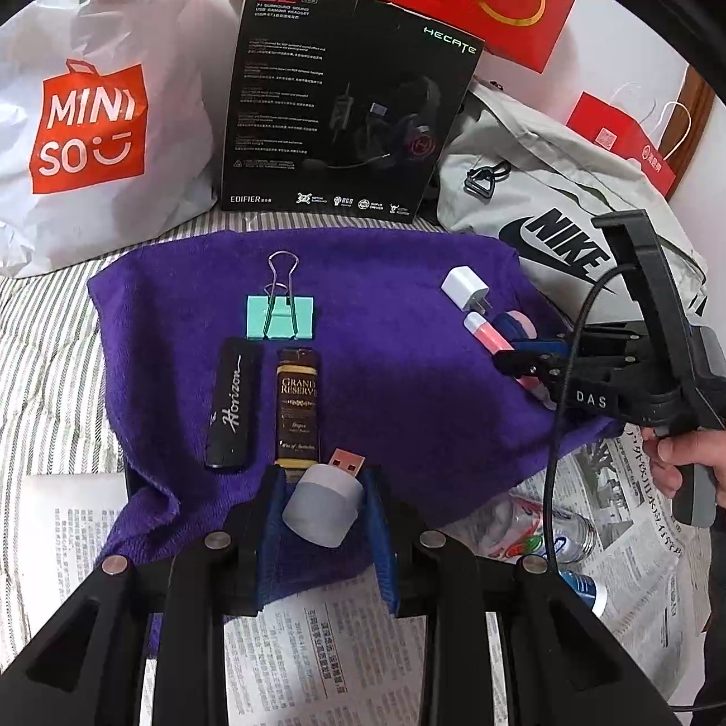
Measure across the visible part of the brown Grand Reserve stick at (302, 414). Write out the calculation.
Real size ≈ 2.1 cm
Opposite edges: (276, 414), (317, 414)
Apparent size = 317 − 276 = 41 px
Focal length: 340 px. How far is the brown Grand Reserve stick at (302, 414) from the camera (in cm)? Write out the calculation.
Distance = focal length × real size / apparent size = 340 × 2.1 / 41 = 17.4 cm
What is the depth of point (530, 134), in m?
0.211
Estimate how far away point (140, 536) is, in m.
0.106
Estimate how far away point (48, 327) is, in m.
0.189
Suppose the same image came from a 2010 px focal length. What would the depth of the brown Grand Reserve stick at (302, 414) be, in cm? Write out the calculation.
Distance = focal length × real size / apparent size = 2010 × 2.1 / 41 = 103.0 cm
